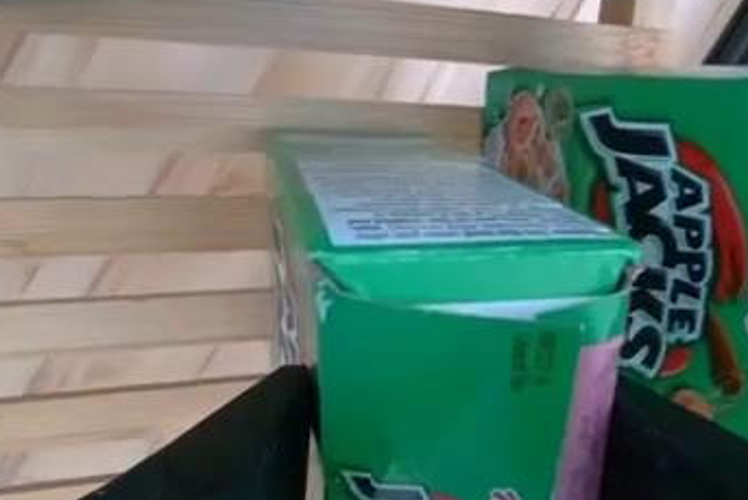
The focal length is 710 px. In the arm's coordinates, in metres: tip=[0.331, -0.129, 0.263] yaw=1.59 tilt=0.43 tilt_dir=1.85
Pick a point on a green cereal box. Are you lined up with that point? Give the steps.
Green cereal box: at (450, 287)
Where the gripper would land: (443, 396)
Offset right in the image ≈ -0.010 m
Offset up in the image ≈ 0.023 m
Image right, in the arm's axes = (cos(yaw), sin(yaw)) = (cos(1.59), sin(1.59)) = (-0.019, 1.000)
Image up, in the arm's axes = (-sin(yaw), cos(yaw)) = (-1.000, -0.019)
Move = offset right × image right + offset up × image up = -0.010 × (-0.019, 1.000) + 0.023 × (-1.000, -0.019) = (-0.023, -0.010) m
Target = tip + move = (0.331, -0.129) + (-0.023, -0.010) = (0.308, -0.139) m
Distance to move = √((-0.023)² + (-0.010)²) = 0.025 m
Lined up (within 0.02 m)? 0.025 ≥ 0.02, so no
